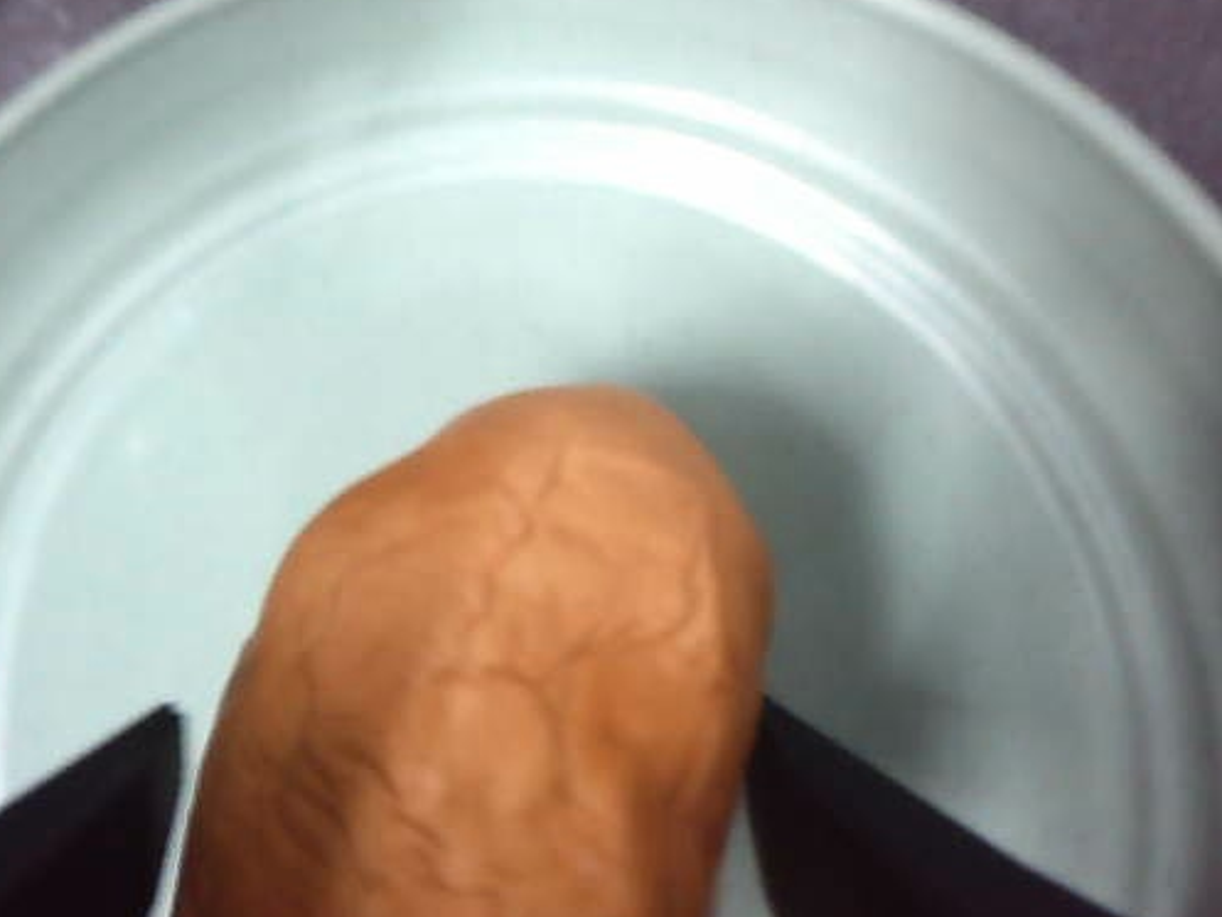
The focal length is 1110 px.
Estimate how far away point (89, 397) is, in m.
0.160
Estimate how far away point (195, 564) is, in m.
0.158
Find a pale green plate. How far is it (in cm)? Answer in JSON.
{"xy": [416, 168], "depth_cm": 15.3}
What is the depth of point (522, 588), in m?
0.090
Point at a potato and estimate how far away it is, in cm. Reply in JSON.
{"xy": [470, 780], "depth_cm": 8.4}
